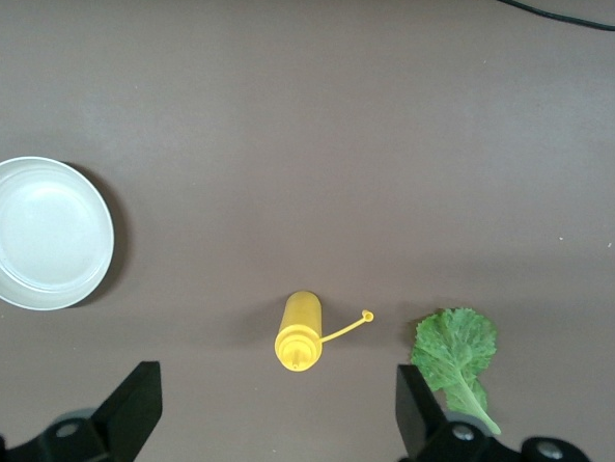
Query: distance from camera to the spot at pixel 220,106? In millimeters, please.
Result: 510 millimeters
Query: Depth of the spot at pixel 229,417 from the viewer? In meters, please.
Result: 0.563 meters
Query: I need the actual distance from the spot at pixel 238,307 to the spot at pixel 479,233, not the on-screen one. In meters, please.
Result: 0.335 meters
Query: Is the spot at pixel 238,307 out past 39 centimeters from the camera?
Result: Yes
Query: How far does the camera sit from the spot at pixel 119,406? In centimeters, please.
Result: 11.8 centimeters
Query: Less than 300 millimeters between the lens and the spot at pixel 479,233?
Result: No
